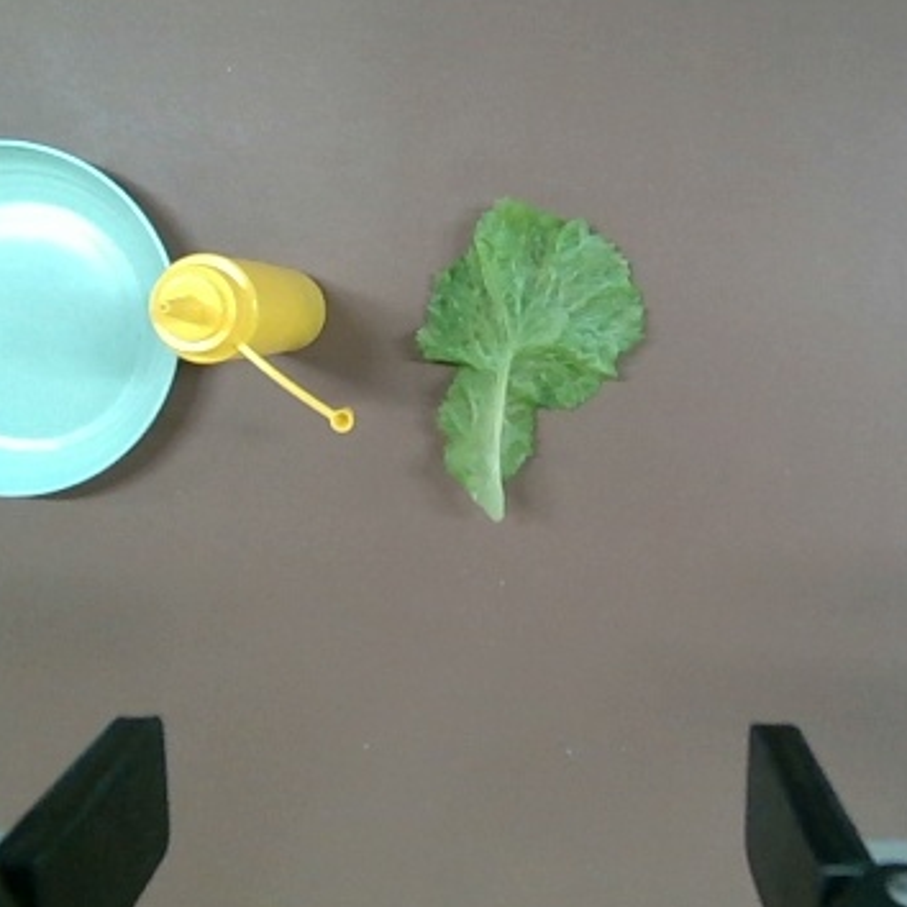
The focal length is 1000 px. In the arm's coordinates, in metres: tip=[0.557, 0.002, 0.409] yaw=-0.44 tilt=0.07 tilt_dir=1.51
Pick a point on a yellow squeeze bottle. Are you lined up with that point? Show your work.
Yellow squeeze bottle: pixel (221, 306)
Going straight down, the gripper lands at: (524, 453)
Error right in the picture ≈ -0.124 m
Error up in the picture ≈ 0.082 m
Picture right, in the arm's axes = (cos(yaw), sin(yaw)) = (cos(-0.44), sin(-0.44)) = (0.905, -0.426)
Picture up, in the arm's axes = (-sin(yaw), cos(yaw)) = (0.426, 0.905)
Move = error right × picture right + error up × picture up = -0.124 × (0.905, -0.426) + 0.082 × (0.426, 0.905) = (-0.077, 0.127) m
New position = tip + move = (0.557, 0.002) + (-0.077, 0.127) = (0.480, 0.129) m
Distance to move = √((-0.077)² + 0.127²) = 0.149 m
Lined up (within 0.02 m)? 0.149 ≥ 0.02, so no
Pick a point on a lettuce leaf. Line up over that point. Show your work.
Lettuce leaf: pixel (539, 311)
Going straight down, the gripper lands at: (524, 453)
Error right in the picture ≈ 0.010 m
Error up in the picture ≈ 0.080 m
Picture right, in the arm's axes = (cos(yaw), sin(yaw)) = (cos(-0.44), sin(-0.44)) = (0.905, -0.426)
Picture up, in the arm's axes = (-sin(yaw), cos(yaw)) = (0.426, 0.905)
Move = error right × picture right + error up × picture up = 0.010 × (0.905, -0.426) + 0.080 × (0.426, 0.905) = (0.043, 0.068) m
New position = tip + move = (0.557, 0.002) + (0.043, 0.068) = (0.600, 0.070) m
Distance to move = √(0.043² + 0.068²) = 0.080 m
Lined up before moving (within 0.02 m)? 0.080 ≥ 0.02, so no
